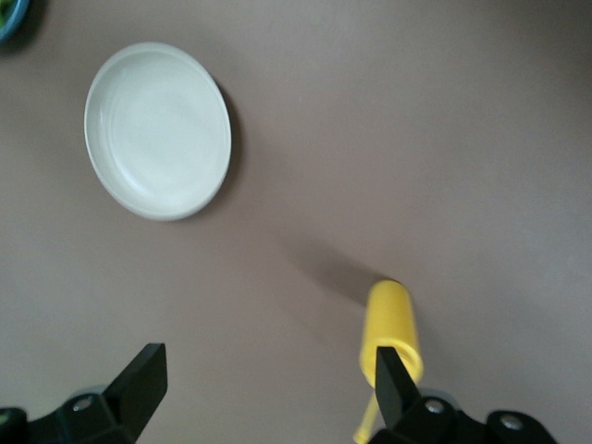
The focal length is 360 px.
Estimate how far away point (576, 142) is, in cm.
34.1
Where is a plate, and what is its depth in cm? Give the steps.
Pixel: (157, 122)
Opposite edges: (157, 43), (157, 219)
Apparent size = 219 − 43 = 176 px
Real size ≈ 21.1 cm
Depth = focal length × real size / apparent size = 360 × 21.1 / 176 = 43.2 cm
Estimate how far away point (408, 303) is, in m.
0.375
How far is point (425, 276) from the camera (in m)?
0.405
